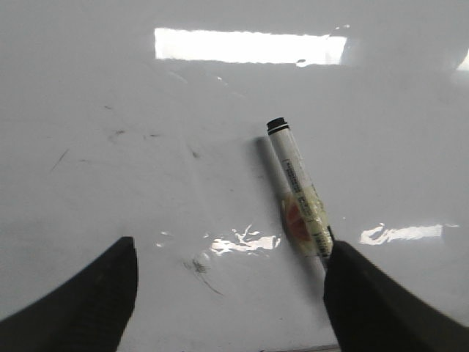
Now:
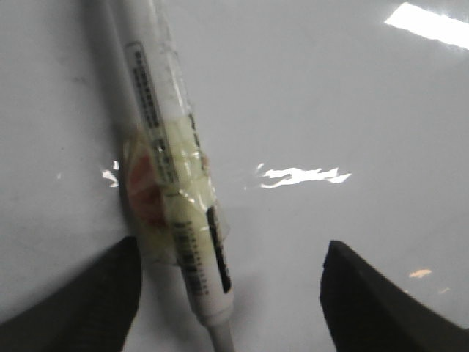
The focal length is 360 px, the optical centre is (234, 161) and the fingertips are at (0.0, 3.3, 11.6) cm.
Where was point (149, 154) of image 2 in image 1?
[297, 204]
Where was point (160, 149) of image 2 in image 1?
[302, 201]
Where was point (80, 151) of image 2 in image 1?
[264, 207]
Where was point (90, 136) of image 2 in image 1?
[267, 200]
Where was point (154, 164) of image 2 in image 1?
[300, 208]
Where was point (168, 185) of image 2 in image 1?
[308, 217]
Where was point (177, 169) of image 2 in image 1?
[311, 208]
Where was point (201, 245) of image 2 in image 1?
[327, 242]
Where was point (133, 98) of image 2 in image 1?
[286, 181]
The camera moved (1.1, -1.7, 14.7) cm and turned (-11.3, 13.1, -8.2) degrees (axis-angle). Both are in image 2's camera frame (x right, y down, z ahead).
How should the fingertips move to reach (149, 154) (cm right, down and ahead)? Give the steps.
Match in image 1: (297, 204)
Lens distortion: small
Corrected for the turn = (297, 204) rotated by (11.3, -13.1, 8.2) degrees = (212, 135)
Shift in x = 212 - 149 = 63 px
Pixels from centre = 212 - 234 = -22 px
Depth = (focal length * move right - pixels from centre * move ahead) / shift = (360 * 1.1 - (-22) * 14.7) / 63 = (396 - (-323.4)) / 63 = 719.4 / 63 = 11.4 cm
Right of the camera = (x - centre x) * depth / focal length = (149 - 234) * 11.4 / 360 = -2.7 cm
Down from the camera = (y - centre y) * depth / focal length = (154 - 161) * 11.4 / 360 = -0.2 cm
From the fingertips = (right, down, depth) - fingertips = (-2.7, -0.2, 11.4) - (0.0, 3.3, 11.6) = (-2.7, -3.5, -0.2) cm
If I closed now, would that point be between the fingertips? no
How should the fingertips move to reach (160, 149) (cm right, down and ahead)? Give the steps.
Match in image 1: (302, 201)
Lens distortion: small
Corrected for the turn = (302, 201) rotated by (11.3, -13.1, 8.2) degrees = (218, 133)
Shift in x = 218 - 160 = 58 px
Pixels from centre = 218 - 234 = -16 px
Depth = (focal length * move right - pixels from centre * move ahead) / shift = (360 * 1.1 - (-16) * 14.7) / 58 = (396 - (-235.2)) / 58 = 631.2 / 58 = 10.9 cm
Right of the camera = (x - centre x) * depth / focal length = (160 - 234) * 10.9 / 360 = -2.2 cm
Down from the camera = (y - centre y) * depth / focal length = (149 - 161) * 10.9 / 360 = -0.4 cm
From the fingertips = (right, down, depth) - fingertips = (-2.2, -0.4, 10.9) - (0.0, 3.3, 11.6) = (-2.2, -3.7, -0.7) cm
If I closed now, would that point be between the fingertips? no
